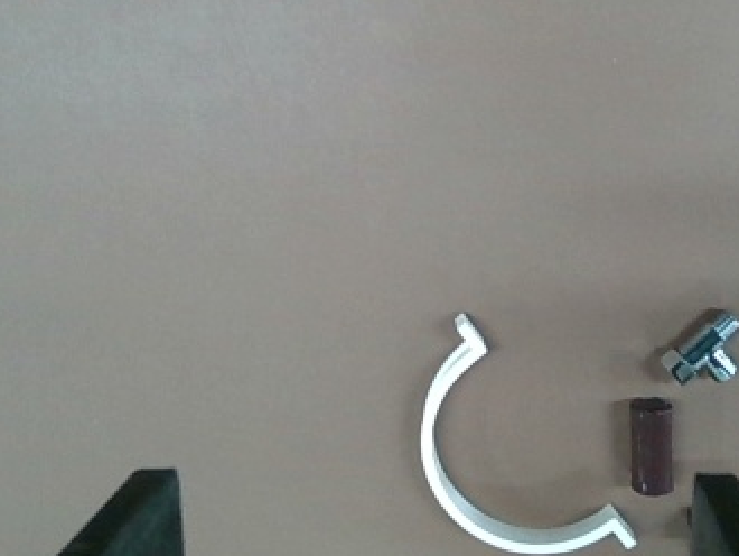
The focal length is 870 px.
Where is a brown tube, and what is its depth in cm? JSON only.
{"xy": [650, 413], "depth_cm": 58.6}
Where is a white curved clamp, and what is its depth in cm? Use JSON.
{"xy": [520, 541], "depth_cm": 60.1}
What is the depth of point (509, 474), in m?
0.615
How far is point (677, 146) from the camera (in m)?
0.595
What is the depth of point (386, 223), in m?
0.596
